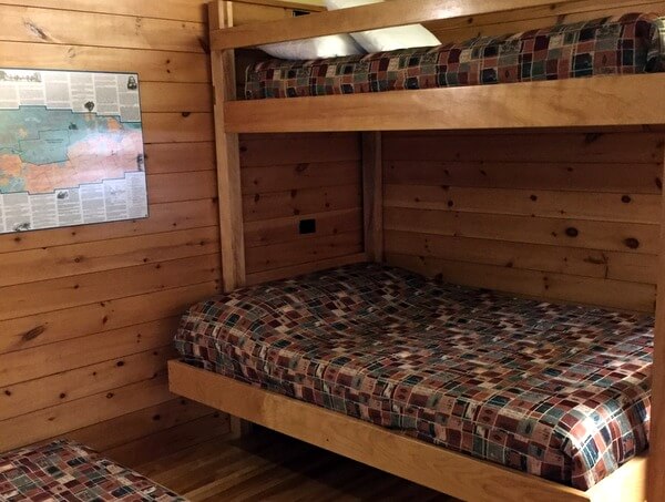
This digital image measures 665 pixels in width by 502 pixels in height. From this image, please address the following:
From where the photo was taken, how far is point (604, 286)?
2.93m

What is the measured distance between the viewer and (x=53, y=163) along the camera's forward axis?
2.55 m

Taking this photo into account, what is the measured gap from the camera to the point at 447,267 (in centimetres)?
345

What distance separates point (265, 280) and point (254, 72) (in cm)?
87

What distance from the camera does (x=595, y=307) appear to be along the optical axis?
294 cm

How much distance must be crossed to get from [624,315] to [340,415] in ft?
3.77

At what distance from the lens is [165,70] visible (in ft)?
9.34

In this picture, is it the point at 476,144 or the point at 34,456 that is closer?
the point at 34,456

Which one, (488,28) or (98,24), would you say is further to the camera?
(488,28)

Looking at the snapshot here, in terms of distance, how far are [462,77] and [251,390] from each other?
1217mm

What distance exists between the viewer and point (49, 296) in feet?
8.51

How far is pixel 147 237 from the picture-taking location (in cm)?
285

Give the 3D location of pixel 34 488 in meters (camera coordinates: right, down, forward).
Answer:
(-0.86, 0.68, 2.22)

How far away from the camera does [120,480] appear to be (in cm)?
226

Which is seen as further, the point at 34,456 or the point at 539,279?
the point at 539,279

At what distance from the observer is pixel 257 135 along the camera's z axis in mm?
3168

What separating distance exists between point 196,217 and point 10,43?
918 millimetres

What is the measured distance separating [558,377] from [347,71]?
117cm

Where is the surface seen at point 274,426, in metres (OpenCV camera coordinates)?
(-0.19, 0.57, 2.50)

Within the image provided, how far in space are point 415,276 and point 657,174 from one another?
3.49ft

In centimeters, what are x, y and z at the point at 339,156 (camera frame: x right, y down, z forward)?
(3, -43, 350)
